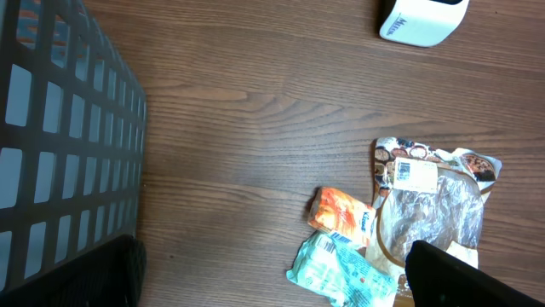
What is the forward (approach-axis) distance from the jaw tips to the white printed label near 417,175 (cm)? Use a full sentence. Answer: The forward distance from the fingertips along the tool axis to the white printed label near 417,175 is 22.5 cm.
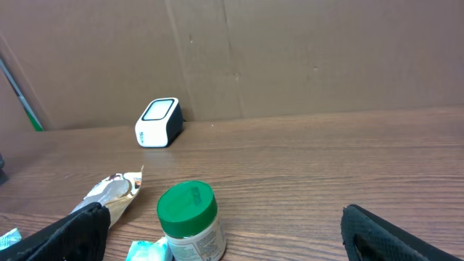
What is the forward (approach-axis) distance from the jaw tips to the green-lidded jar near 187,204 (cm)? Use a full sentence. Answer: The forward distance from the fingertips along the tool axis to the green-lidded jar near 187,204 is 12.8 cm.
